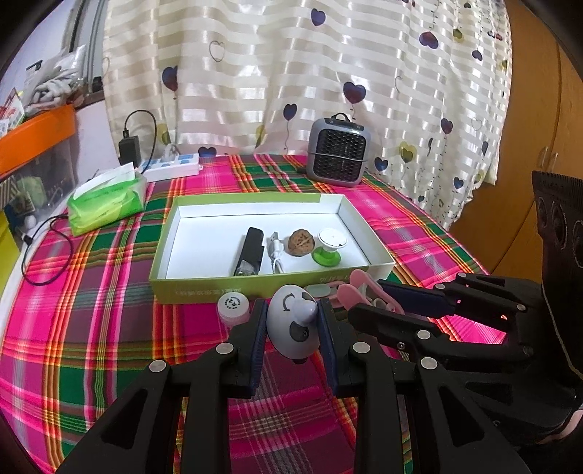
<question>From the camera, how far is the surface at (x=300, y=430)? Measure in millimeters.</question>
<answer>119 millimeters.</answer>
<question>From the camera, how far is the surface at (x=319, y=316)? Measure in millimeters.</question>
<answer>105 millimeters.</answer>
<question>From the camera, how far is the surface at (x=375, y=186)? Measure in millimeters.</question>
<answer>487 millimeters.</answer>
